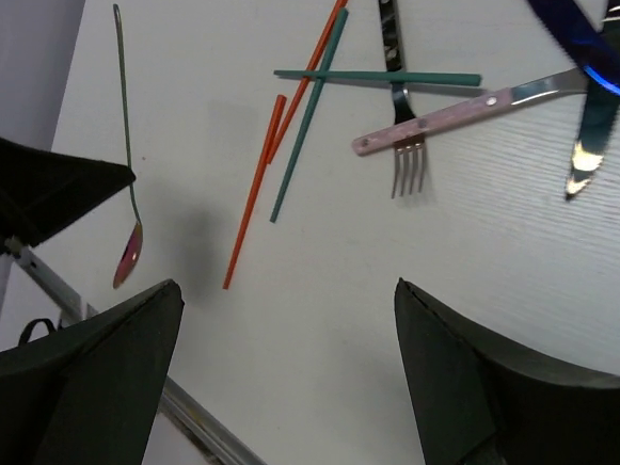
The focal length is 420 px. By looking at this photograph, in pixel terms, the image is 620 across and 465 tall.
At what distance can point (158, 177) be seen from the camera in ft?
1.58

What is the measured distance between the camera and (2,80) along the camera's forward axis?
60.8cm

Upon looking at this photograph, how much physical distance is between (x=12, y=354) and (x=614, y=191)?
282mm

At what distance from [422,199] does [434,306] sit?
0.634ft

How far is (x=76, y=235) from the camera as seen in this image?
58.3 cm

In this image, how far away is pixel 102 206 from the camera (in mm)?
547

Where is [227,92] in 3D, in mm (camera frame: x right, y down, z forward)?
(-83, -142, 425)

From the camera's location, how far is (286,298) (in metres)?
0.36

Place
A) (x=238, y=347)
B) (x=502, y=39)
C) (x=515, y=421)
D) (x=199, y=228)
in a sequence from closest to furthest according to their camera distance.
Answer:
(x=515, y=421), (x=502, y=39), (x=238, y=347), (x=199, y=228)

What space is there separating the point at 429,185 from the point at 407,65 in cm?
9.4

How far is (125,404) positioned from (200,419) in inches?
13.66

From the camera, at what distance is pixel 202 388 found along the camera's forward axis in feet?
1.35

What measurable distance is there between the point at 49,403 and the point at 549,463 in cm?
8.1

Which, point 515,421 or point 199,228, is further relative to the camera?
point 199,228

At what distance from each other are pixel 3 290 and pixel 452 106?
2.509ft

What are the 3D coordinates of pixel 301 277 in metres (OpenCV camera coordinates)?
(-0.007, 0.038, 0.354)

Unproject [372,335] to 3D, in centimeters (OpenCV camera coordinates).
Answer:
(4.7, 7.7, 31.2)

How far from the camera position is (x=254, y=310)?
1.248 feet

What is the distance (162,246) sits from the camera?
0.47m

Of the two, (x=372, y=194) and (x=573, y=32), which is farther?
(x=372, y=194)

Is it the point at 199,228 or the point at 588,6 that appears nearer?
the point at 588,6

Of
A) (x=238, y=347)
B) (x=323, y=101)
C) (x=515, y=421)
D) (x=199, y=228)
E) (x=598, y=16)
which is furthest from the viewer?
(x=199, y=228)

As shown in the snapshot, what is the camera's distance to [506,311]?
261 mm
